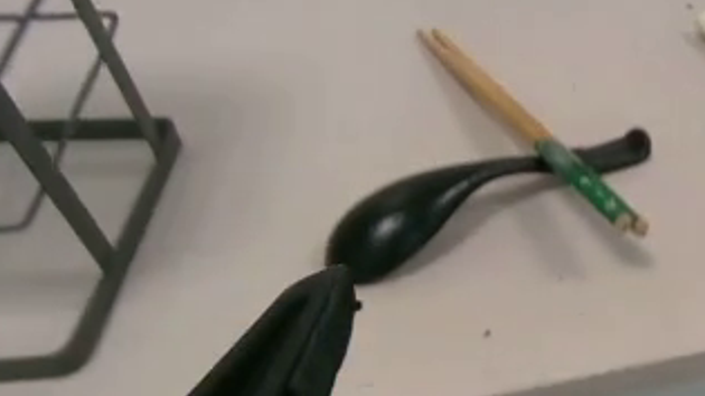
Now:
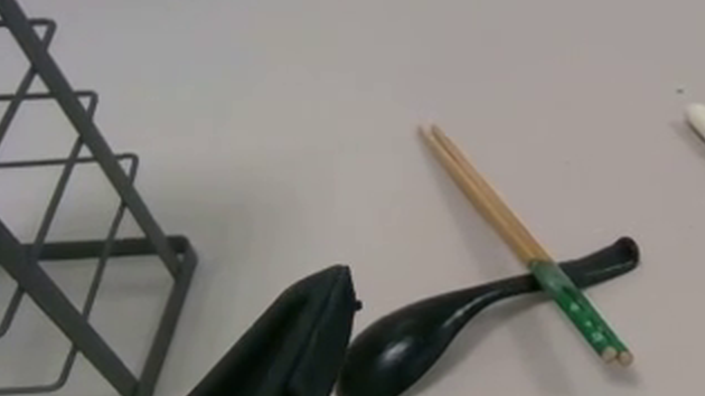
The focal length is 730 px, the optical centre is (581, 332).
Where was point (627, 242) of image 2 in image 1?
[639, 134]
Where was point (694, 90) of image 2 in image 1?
[702, 2]
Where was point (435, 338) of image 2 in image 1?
[430, 214]
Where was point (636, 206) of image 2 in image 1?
[646, 105]
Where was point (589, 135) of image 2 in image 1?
[596, 42]
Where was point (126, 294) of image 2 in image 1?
[104, 173]
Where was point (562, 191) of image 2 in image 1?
[568, 90]
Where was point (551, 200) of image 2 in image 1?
[557, 98]
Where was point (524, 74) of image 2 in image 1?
out of view
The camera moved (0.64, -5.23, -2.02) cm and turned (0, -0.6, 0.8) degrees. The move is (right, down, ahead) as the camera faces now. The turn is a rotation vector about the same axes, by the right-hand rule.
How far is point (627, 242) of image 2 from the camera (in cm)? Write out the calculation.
In image 1: (639, 134)
Lens distortion: small
Corrected for the turn = (639, 134) rotated by (0, 0.6, -0.8) degrees = (644, 133)
Disparity in y = 133 - 242 = -109 px
Pixels from centre = 133 - 332 = -199 px
Depth = (focal length * move down - pixels from centre * move ahead) / disparity = (730 * (-5.23) - (-199) * (-2.02)) / (-109) = (-3817.9 - 401.98) / (-109) = -4219.88 / (-109) = 38.7 cm
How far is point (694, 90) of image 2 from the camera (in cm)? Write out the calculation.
In image 1: (702, 2)
Lens distortion: small
Corrected for the turn = (702, 2) rotated by (0, 0.6, -0.8) degrees = (705, 0)
Disparity in y = 0 - 90 = -90 px
Pixels from centre = 0 - 332 = -332 px
Depth = (focal length * move down - pixels from centre * move ahead) / disparity = (730 * (-5.23) - (-332) * (-2.02)) / (-90) = (-3817.9 - 670.64) / (-90) = -4488.54 / (-90) = 49.9 cm
